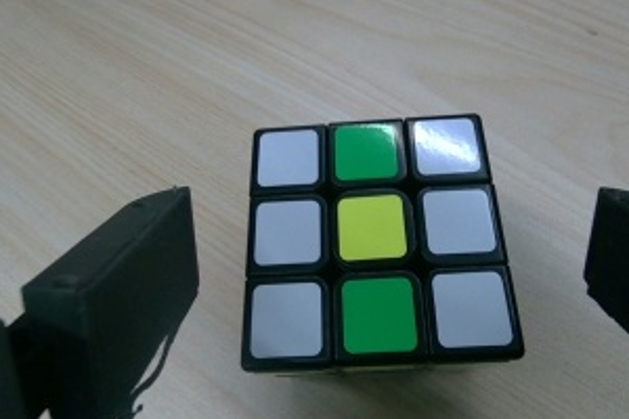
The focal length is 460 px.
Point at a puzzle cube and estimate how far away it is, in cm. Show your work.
Position in the image: (378, 292)
Endpoints: (248, 252), (501, 237)
Span in pixels = sqrt((501 - 248)^2 + (252 - 237)^2) = 253 px
True span ≈ 5.5 cm
Distance = focal length * true span / span in pixels = 460 * 5.5 / 253 = 10.0 cm
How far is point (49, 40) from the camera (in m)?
0.21
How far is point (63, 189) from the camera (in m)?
0.17
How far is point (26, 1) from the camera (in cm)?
22.3
